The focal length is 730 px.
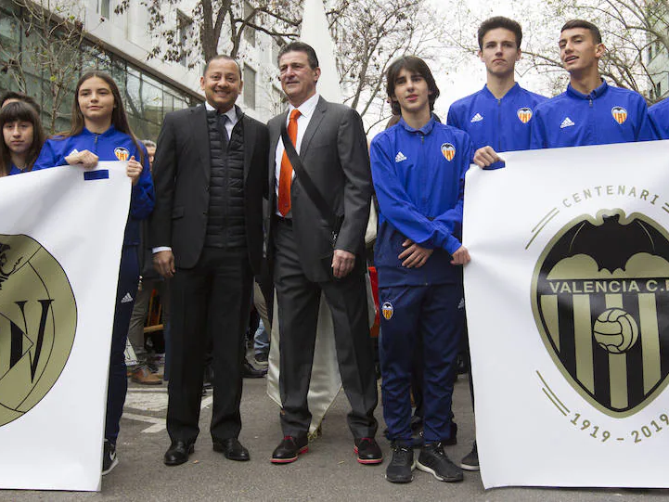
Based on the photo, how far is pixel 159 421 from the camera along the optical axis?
4885mm

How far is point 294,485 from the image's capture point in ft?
11.4

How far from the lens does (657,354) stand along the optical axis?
10.9ft

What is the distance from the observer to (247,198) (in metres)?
4.01

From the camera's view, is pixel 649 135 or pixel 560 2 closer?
pixel 649 135

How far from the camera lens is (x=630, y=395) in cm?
330

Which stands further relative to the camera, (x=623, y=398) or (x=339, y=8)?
(x=339, y=8)

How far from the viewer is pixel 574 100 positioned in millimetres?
3893

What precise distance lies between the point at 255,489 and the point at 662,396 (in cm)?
191

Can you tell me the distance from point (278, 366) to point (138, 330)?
2561mm

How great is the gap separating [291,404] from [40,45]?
12.6 metres

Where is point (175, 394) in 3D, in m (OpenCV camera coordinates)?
(-0.87, 0.79, 3.96)

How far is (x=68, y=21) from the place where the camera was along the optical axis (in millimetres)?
13953

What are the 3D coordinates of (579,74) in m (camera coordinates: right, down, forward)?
(1.31, -0.95, 3.90)

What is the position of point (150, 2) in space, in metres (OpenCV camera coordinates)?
(-5.63, -7.61, 22.21)

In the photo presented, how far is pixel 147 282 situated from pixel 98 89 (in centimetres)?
298

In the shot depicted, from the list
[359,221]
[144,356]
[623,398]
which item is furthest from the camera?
[144,356]

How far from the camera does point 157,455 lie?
403 cm

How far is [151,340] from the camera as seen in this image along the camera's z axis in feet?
27.5

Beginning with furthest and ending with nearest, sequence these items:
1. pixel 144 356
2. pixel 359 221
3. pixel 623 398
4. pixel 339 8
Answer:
pixel 339 8, pixel 144 356, pixel 359 221, pixel 623 398

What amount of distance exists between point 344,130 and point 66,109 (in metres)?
17.1

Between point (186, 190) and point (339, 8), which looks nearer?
point (186, 190)

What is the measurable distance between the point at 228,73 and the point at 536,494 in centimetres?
268
